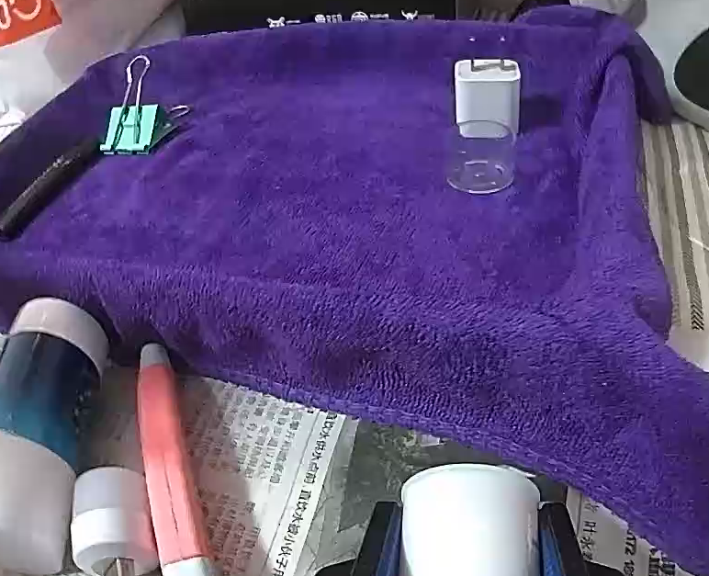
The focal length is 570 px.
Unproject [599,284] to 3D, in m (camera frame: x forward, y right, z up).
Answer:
(0.117, 0.054, 0.002)

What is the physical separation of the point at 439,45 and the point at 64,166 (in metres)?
0.210

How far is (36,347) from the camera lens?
0.473 feet

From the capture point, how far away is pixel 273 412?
15.3cm

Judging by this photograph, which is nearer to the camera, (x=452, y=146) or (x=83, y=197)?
(x=452, y=146)

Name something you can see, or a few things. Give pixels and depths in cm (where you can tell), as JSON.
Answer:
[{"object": "small cup", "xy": [470, 560], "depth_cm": 8.9}, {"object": "pink-and-white pen", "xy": [174, 487], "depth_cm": 12.5}, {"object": "clear glass vial", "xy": [479, 156]}, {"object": "bottle", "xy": [32, 432], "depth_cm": 12.5}]

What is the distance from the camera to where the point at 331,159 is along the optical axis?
0.793 ft

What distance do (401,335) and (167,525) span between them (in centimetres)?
7.0

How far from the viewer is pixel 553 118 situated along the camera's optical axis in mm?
239

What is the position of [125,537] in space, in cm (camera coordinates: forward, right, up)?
(11.4, -5.5, -5.4)

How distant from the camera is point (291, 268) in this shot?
7.53 inches

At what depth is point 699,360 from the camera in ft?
0.447

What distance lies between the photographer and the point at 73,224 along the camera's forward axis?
252mm

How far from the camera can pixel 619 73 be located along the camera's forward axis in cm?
20.5

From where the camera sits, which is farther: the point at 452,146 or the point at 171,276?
the point at 452,146

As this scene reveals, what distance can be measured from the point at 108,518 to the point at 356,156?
174mm

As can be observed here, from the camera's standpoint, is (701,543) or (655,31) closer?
(701,543)

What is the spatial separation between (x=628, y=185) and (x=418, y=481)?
10.5cm
